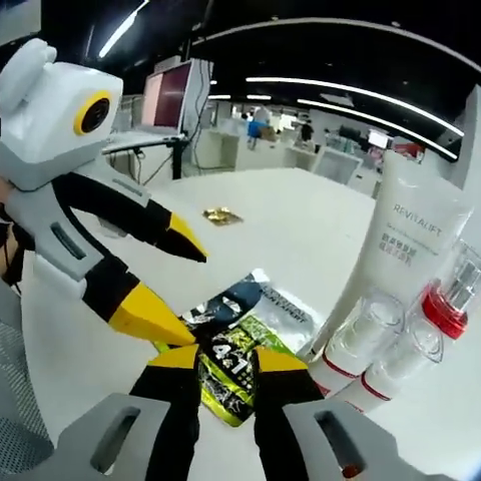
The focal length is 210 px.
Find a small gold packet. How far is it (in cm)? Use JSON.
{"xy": [219, 215], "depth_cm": 41.4}
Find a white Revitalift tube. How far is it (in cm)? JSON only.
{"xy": [398, 258], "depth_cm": 8.8}
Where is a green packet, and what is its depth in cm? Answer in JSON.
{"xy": [253, 315], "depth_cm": 21.5}
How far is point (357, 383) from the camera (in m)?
0.085
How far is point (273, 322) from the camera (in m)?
0.210
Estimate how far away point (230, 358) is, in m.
0.173
